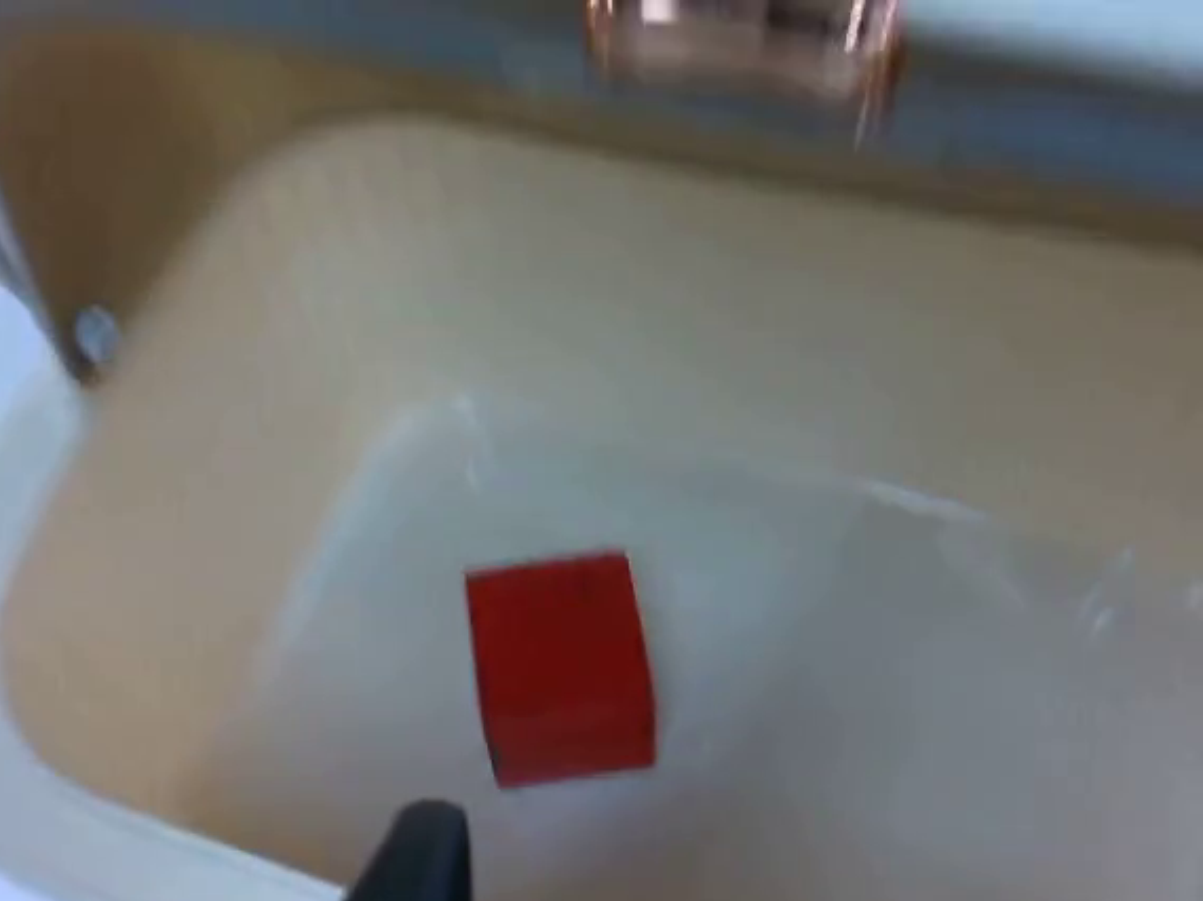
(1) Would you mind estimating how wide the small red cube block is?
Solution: 5.0 centimetres
